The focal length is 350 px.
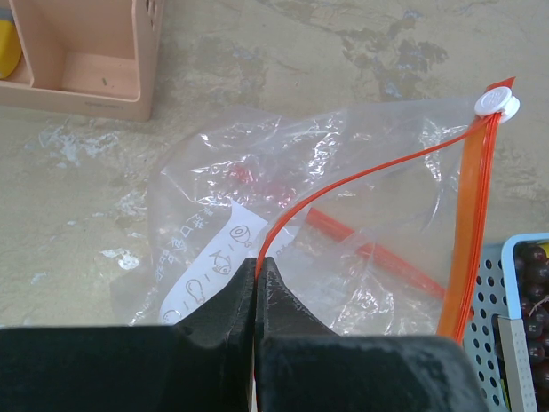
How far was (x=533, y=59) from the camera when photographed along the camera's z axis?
41.1cm

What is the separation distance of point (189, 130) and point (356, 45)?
0.670 ft

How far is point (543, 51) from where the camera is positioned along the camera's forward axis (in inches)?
16.34

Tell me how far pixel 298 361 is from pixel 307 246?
30.2 cm

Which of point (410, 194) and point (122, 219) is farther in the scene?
point (410, 194)

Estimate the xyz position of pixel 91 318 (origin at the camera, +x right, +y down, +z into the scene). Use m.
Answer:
(-0.155, 0.095, 0.292)

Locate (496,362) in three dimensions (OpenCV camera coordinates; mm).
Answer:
(189, 134, 289)

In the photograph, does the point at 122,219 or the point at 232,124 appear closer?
the point at 122,219

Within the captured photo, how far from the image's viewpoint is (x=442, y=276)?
0.346 meters

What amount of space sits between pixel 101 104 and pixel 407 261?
1.042 feet

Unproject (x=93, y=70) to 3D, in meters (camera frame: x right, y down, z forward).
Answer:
(-0.169, -0.127, 0.323)

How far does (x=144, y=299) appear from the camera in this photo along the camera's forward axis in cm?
30.0

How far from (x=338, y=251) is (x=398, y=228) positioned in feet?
0.223

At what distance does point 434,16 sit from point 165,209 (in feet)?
1.226

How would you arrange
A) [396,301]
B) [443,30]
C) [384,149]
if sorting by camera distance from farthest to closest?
[443,30] > [384,149] > [396,301]

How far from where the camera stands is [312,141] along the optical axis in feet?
1.143

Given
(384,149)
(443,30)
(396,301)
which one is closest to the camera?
(396,301)

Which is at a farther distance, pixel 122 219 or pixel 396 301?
pixel 396 301

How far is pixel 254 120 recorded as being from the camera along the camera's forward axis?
0.343 m

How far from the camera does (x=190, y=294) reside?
0.305 meters

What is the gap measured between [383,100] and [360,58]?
5.3cm

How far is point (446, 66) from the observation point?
0.389 meters

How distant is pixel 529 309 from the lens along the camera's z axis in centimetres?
27.6
